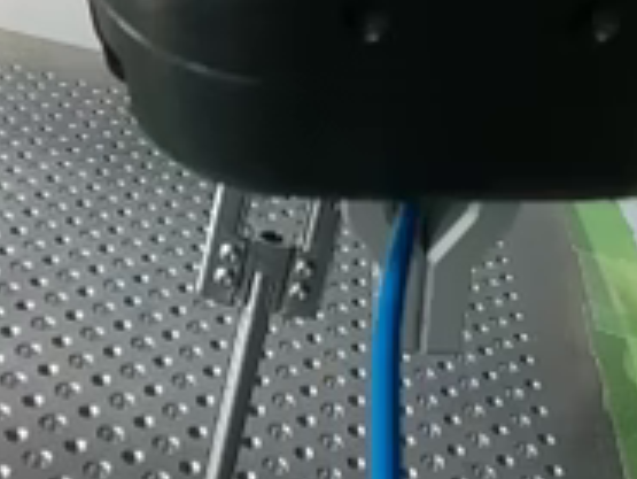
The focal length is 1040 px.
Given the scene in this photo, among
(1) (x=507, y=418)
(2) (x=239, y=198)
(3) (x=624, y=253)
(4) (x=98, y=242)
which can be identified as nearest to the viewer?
(2) (x=239, y=198)

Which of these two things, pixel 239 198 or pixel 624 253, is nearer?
pixel 239 198

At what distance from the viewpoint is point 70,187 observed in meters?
0.532

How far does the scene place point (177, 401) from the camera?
1.295ft

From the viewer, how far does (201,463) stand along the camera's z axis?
0.367 meters

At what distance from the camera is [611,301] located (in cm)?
55.1

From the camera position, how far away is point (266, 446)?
38.2 cm

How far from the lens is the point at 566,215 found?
0.644 m

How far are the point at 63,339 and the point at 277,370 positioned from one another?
0.086 meters

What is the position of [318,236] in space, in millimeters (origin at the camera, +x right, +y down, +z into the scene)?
(0, -1, 261)

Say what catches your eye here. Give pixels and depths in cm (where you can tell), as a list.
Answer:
- clip [266, 246]: 26.2 cm
- blue cable [387, 466]

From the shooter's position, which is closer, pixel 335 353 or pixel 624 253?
pixel 335 353

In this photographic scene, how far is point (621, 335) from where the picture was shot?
20.45 inches

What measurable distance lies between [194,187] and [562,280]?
20.4 centimetres

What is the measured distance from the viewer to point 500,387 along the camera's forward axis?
1.488ft

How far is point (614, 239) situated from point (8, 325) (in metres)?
0.372

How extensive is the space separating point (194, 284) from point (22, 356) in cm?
9.4

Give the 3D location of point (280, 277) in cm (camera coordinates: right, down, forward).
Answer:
(-1.0, 1.0, 26.6)
